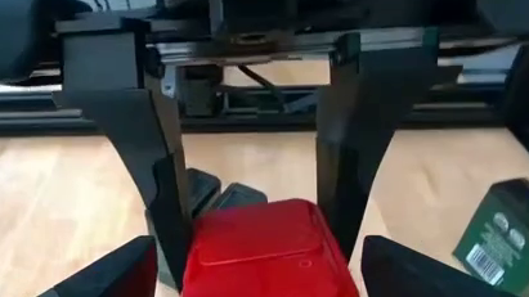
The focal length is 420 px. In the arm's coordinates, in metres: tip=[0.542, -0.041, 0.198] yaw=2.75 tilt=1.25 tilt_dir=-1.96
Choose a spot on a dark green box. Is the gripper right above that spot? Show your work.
Dark green box: pixel (519, 235)
Spot straight below the gripper: (257, 276)
Error right in the image: about 0.192 m
Error up in the image: about 0.127 m
Image right, in the arm's axes = (cos(yaw), sin(yaw)) = (cos(2.75), sin(2.75)) = (-0.924, 0.382)
Image up, in the arm's axes = (-sin(yaw), cos(yaw)) = (-0.382, -0.924)
Move = error right * image right + error up * image up = 0.192 * (-0.924, 0.382) + 0.127 * (-0.382, -0.924) = (-0.226, -0.044) m
Target = tip + move = (0.542, -0.041) + (-0.226, -0.044) = (0.316, -0.085) m
Distance to move = sqrt((-0.226)^2 + (-0.044)^2) = 0.230 m
Lined up (within 0.02 m)? 0.230 >= 0.02, so no
